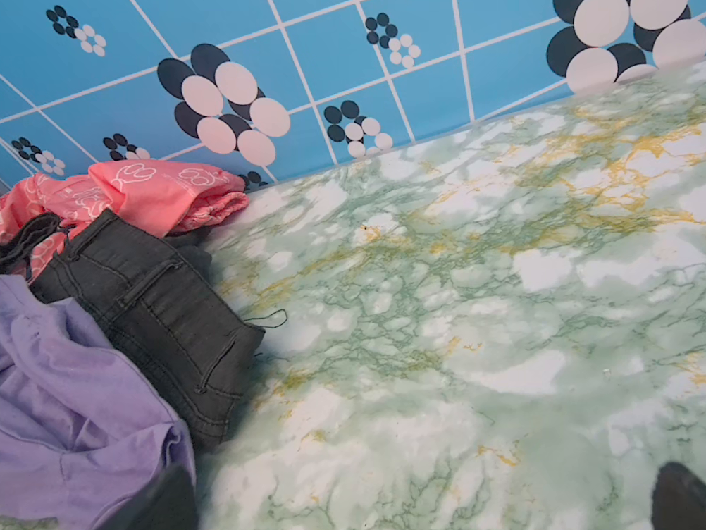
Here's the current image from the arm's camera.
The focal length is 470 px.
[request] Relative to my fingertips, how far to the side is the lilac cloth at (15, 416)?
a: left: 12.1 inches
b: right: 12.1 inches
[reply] a
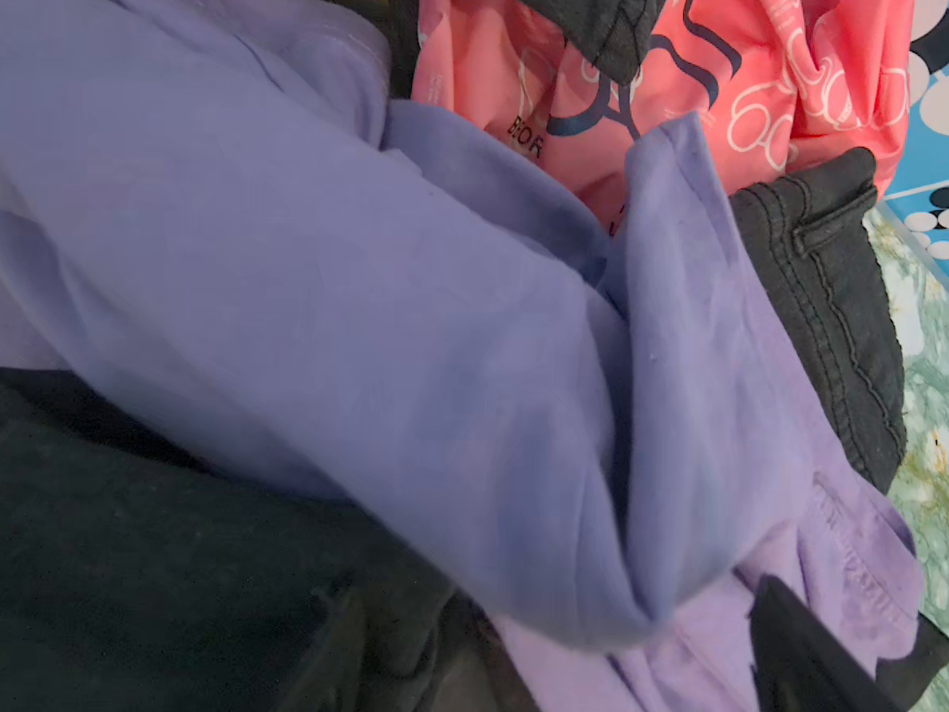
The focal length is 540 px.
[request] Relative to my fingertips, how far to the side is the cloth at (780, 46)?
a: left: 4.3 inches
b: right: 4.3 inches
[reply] b
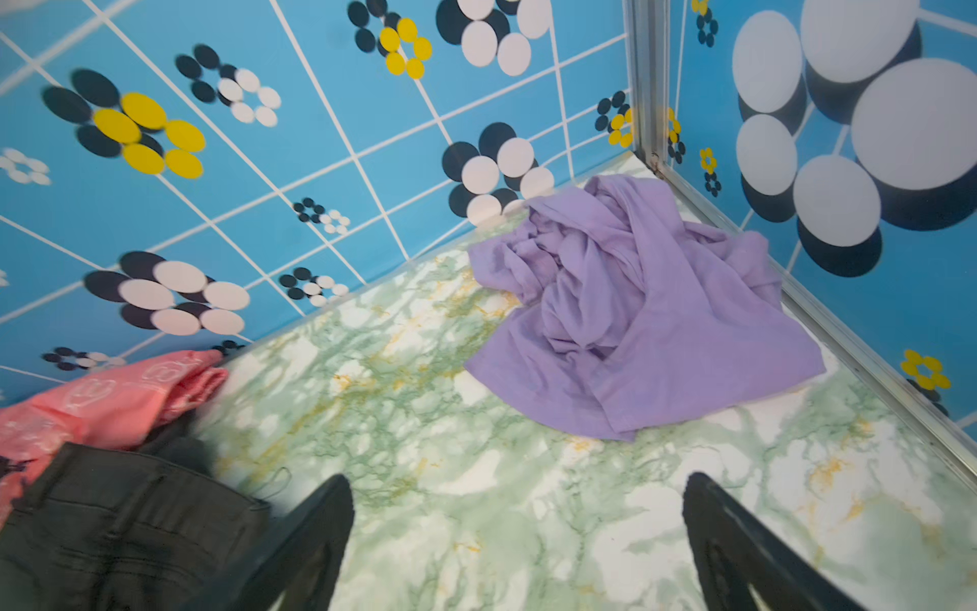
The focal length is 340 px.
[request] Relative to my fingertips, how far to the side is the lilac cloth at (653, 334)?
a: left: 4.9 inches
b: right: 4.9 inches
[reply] b
